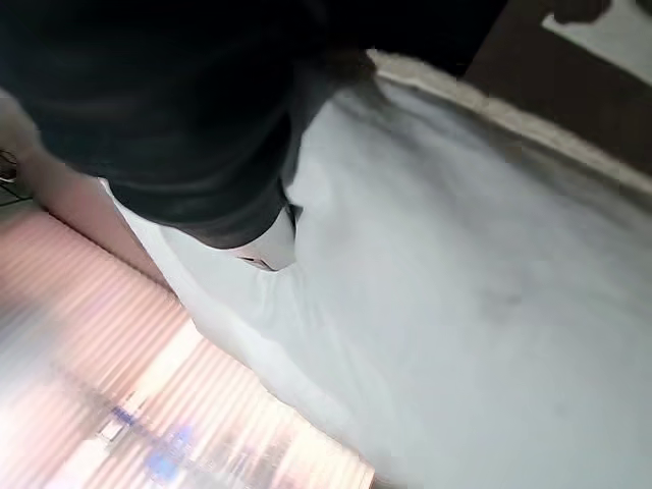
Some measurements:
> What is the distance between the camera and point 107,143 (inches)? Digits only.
3.8
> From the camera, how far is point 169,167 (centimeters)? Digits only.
10.0
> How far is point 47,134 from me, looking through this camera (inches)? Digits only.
3.7
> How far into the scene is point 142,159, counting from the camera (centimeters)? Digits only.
9.9
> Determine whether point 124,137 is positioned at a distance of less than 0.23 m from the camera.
yep
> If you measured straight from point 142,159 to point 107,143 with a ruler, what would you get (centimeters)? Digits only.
1.0
